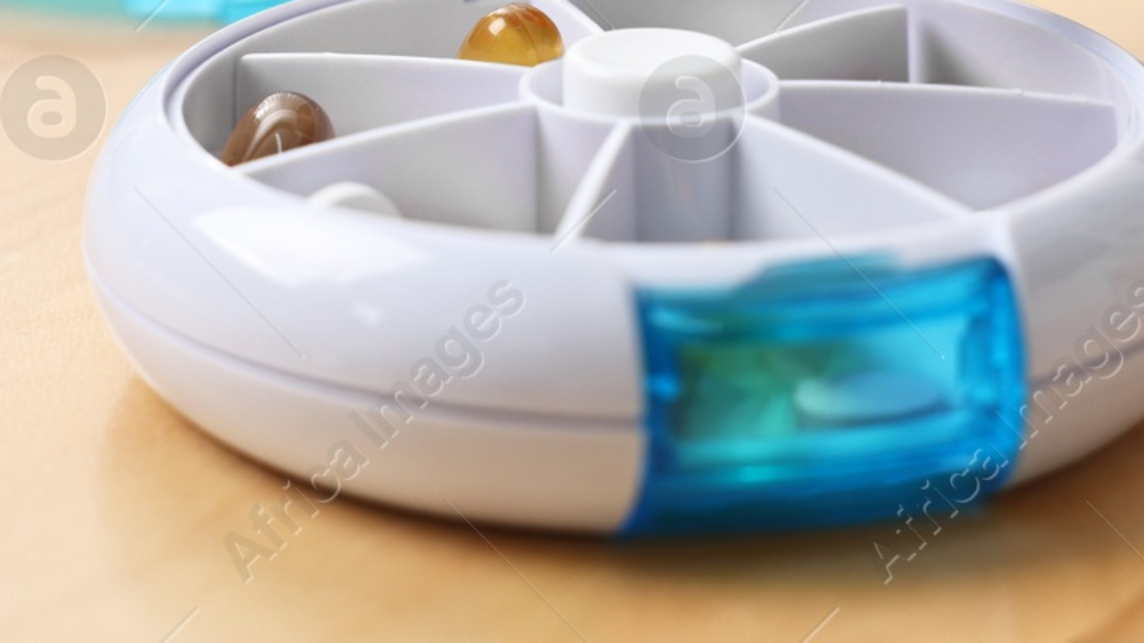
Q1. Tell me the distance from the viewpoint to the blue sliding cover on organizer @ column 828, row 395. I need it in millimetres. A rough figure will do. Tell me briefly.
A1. About 284 millimetres from the camera.

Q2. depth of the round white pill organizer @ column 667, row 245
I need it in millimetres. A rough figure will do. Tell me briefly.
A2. Roughly 296 millimetres.

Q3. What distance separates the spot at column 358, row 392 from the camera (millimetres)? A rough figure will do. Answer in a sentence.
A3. The depth is 286 millimetres.

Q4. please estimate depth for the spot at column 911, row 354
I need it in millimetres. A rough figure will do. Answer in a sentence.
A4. Its depth is about 285 millimetres.

